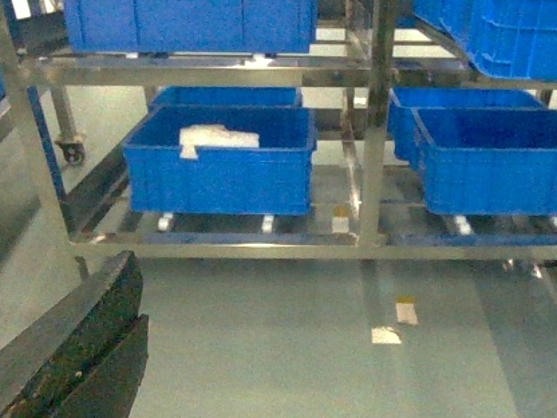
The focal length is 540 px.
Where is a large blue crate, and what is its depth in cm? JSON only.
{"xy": [268, 178], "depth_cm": 121.9}
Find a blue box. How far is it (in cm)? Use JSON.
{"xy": [127, 2], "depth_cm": 96.3}
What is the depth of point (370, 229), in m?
1.133
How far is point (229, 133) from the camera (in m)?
1.214
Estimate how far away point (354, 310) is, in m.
1.346
